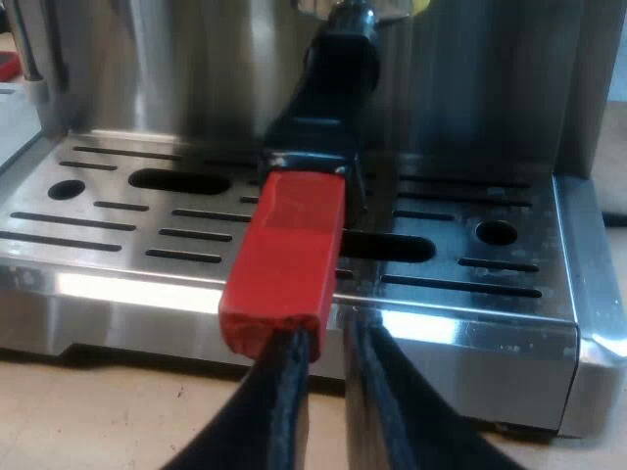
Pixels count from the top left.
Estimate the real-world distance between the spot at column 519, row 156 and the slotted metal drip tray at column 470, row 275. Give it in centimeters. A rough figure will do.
approx. 9cm
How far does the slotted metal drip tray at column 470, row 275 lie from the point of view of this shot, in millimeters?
approx. 259mm
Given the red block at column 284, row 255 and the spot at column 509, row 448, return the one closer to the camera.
the red block at column 284, row 255
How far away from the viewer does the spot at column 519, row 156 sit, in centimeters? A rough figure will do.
approx. 32cm
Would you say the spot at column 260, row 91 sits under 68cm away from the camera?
yes
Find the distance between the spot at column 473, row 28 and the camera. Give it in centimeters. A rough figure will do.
approx. 29cm
